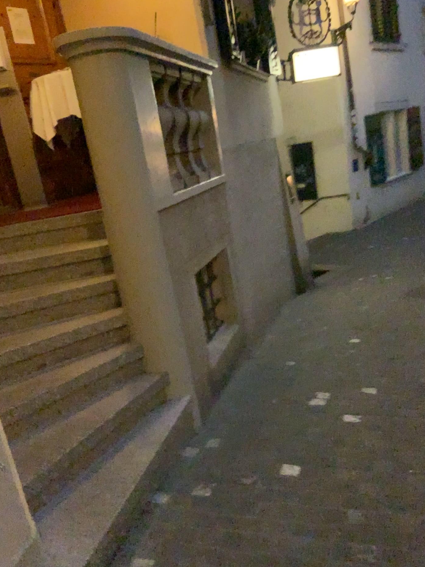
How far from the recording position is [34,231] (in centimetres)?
325

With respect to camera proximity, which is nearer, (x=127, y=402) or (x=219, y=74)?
(x=127, y=402)

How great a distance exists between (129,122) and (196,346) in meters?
1.37

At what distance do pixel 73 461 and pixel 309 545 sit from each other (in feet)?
3.58

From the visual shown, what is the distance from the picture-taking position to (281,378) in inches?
146

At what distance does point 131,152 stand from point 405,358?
2658 mm

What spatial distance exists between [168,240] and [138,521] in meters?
1.44

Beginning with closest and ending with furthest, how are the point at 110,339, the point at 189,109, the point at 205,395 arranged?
the point at 110,339 → the point at 205,395 → the point at 189,109

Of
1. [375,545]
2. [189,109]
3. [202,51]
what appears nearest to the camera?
[375,545]

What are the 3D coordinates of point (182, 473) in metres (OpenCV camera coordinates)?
(-0.16, 0.98, 2.56)

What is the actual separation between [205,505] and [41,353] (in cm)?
116

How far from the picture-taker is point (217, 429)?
3.00 metres

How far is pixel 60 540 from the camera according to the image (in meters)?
1.94

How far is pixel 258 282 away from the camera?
4847mm

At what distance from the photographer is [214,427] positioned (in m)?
3.03

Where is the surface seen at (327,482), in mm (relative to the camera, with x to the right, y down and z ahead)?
(545, 942, 2344)

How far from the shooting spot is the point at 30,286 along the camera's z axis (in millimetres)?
2931

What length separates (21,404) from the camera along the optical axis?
2412 millimetres

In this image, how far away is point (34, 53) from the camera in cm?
445

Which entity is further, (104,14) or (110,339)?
(104,14)

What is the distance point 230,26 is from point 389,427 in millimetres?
3413

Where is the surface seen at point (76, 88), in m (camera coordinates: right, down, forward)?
(-0.68, -0.98, 2.46)

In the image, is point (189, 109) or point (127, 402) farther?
point (189, 109)
